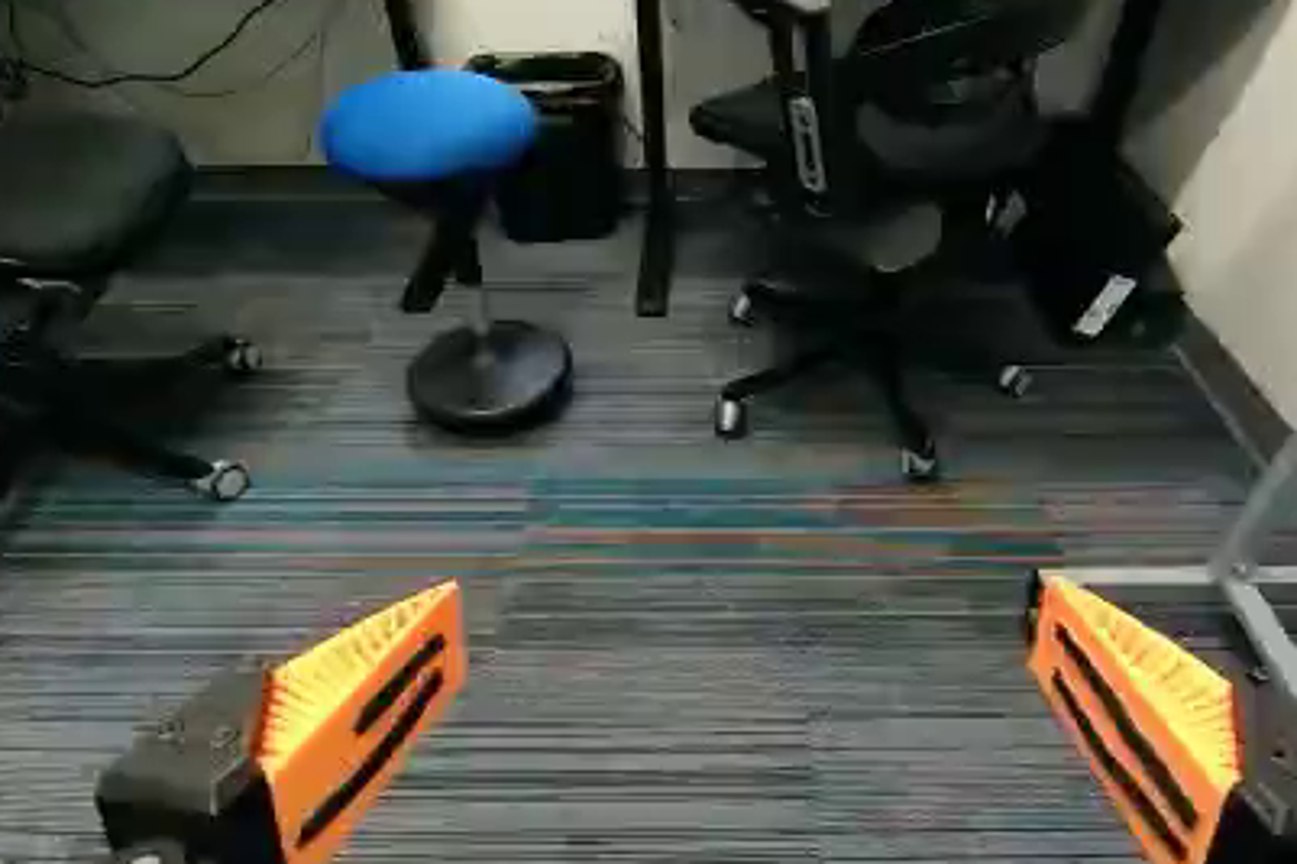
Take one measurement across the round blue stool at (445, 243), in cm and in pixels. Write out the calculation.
Actual size ~ 59.3 cm
Edges: (420, 72), (473, 431)
Apparent size = sqrt((473 - 420)**2 + (431 - 72)**2) = 363 px
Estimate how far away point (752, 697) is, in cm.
106.8
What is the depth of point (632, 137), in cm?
209.5
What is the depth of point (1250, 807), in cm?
11.1
